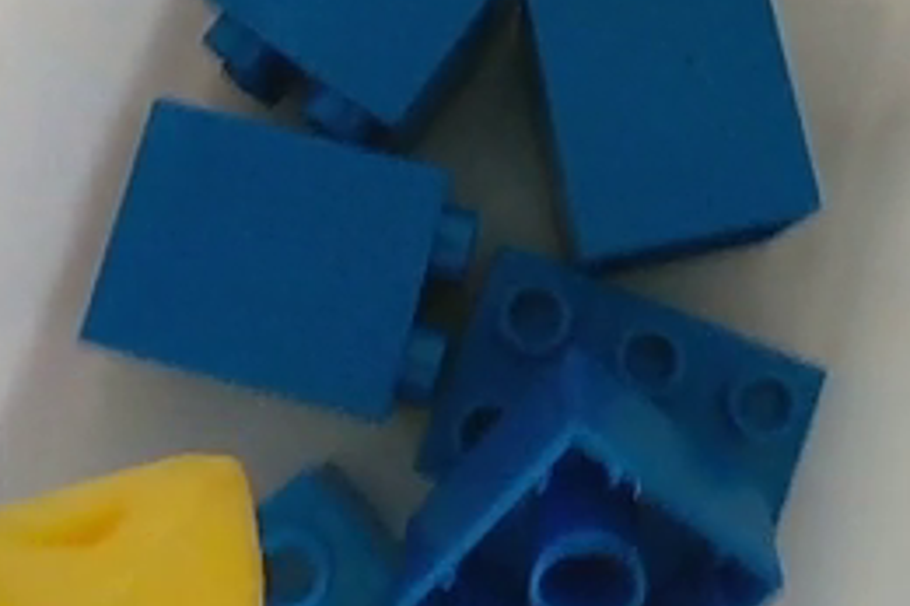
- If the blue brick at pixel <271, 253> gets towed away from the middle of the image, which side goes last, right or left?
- right
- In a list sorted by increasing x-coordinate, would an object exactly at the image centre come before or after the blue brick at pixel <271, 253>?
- after
